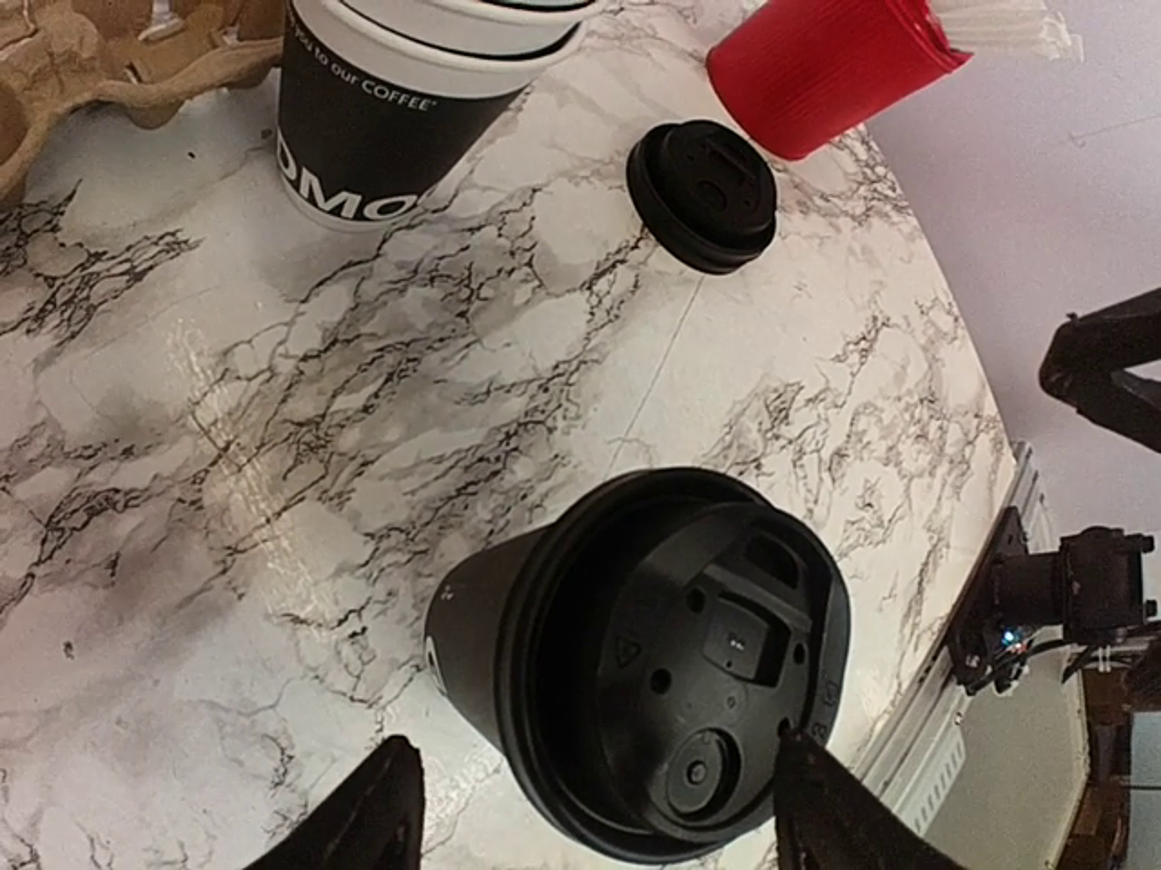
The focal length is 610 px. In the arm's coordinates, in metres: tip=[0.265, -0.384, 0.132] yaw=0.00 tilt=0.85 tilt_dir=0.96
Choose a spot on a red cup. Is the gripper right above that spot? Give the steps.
Red cup: at (826, 64)
Where the gripper would land: (581, 758)
Offset right in the picture ~ 0.196 m
Offset up in the picture ~ 0.323 m
Picture right, in the arm's axes = (cos(yaw), sin(yaw)) = (cos(0.00), sin(0.00)) = (1.000, 0.000)
Picture up, in the arm's axes = (-sin(yaw), cos(yaw)) = (0.000, 1.000)
Move = offset right * picture right + offset up * picture up = 0.196 * (1.000, 0.000) + 0.323 * (0.000, 1.000) = (0.196, 0.323) m
Target = tip + move = (0.265, -0.384) + (0.196, 0.323) = (0.461, -0.061) m
Length of the move = sqrt(0.196**2 + 0.323**2) = 0.378 m
Lined up (within 0.02 m)? 0.378 >= 0.02, so no
